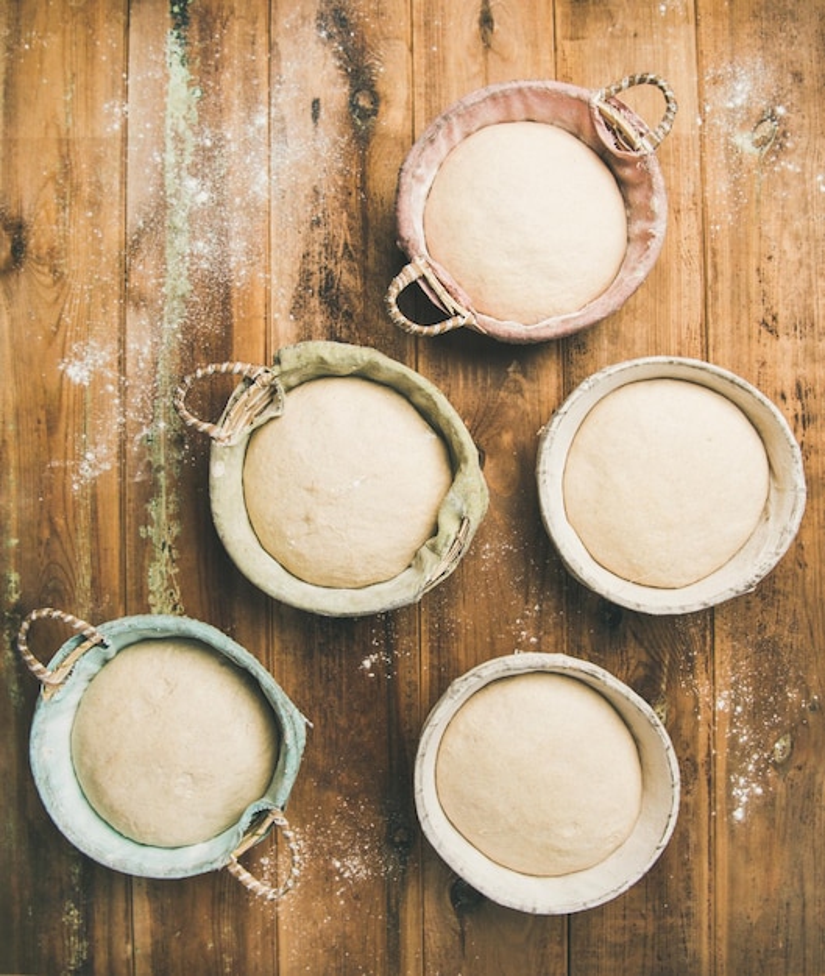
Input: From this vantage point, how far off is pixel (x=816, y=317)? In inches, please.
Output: 39.3 in or so.
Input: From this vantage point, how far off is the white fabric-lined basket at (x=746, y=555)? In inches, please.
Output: 37.0 in or so.
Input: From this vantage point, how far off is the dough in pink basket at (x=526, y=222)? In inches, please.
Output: 35.9 in or so.
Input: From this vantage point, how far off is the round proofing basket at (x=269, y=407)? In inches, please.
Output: 36.5 in or so.
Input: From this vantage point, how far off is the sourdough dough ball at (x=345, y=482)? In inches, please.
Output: 35.7 in or so.
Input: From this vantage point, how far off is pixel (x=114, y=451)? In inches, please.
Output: 39.4 in or so.
